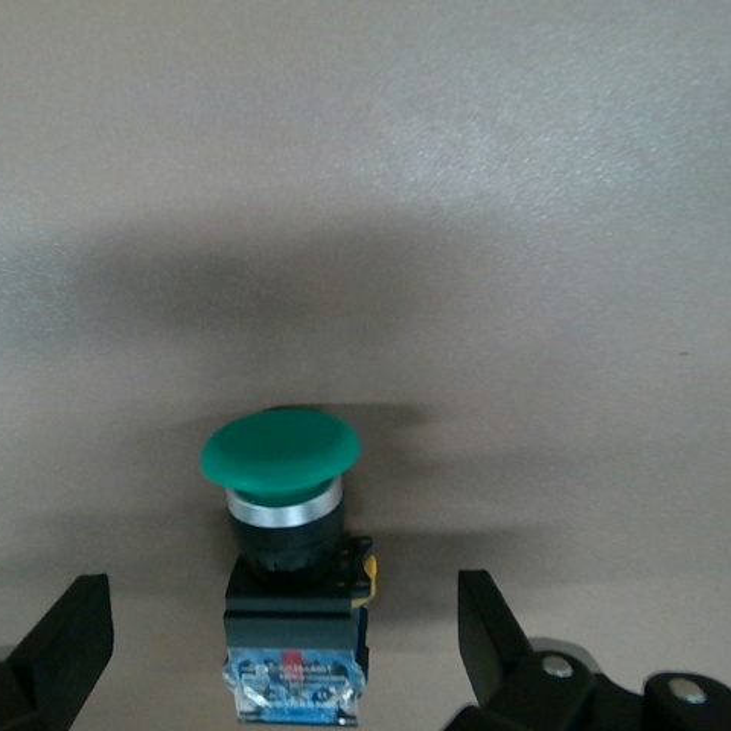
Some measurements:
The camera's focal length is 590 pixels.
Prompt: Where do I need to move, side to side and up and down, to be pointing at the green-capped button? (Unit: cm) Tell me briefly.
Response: 0.1 centimetres left and 4.1 centimetres up, then it's aligned.

